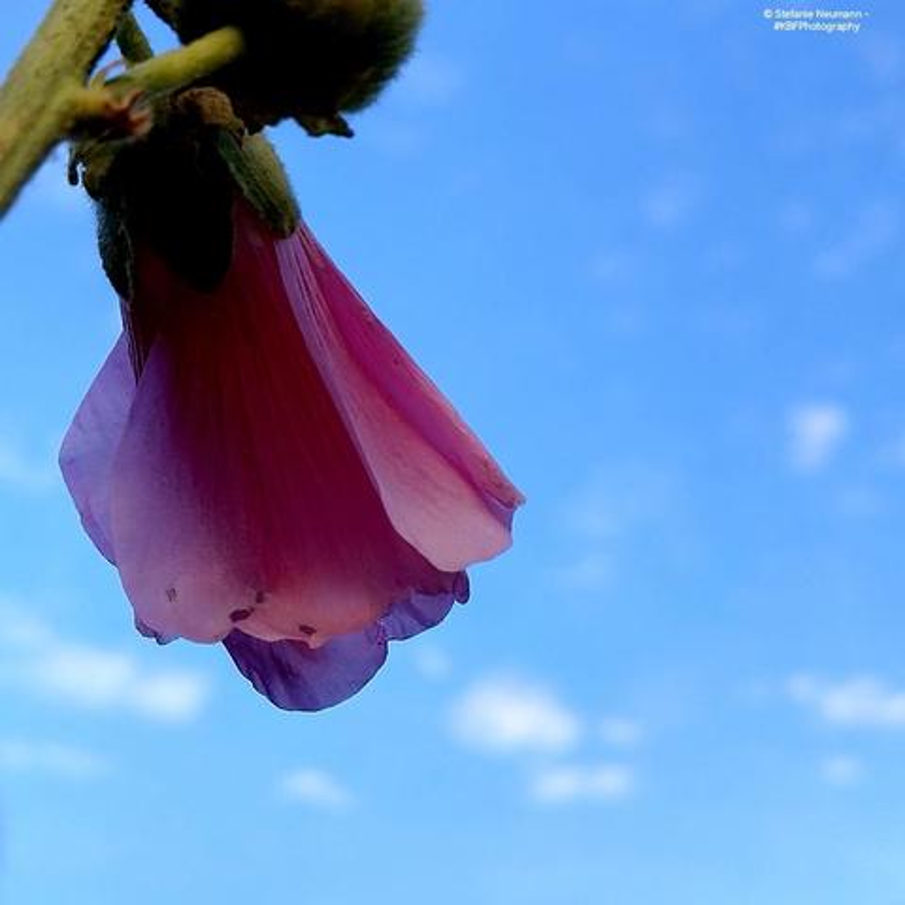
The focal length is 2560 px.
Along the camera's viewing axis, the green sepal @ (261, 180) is 31.0 cm out.
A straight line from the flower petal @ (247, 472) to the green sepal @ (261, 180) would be 3.7 cm long.
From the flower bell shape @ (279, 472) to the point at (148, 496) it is 1.7 cm.
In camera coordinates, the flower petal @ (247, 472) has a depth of 32.0 cm.
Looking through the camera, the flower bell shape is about 31.9 cm away.
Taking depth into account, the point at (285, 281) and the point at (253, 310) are 0.6 cm apart.
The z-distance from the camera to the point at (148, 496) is 31.5 cm.
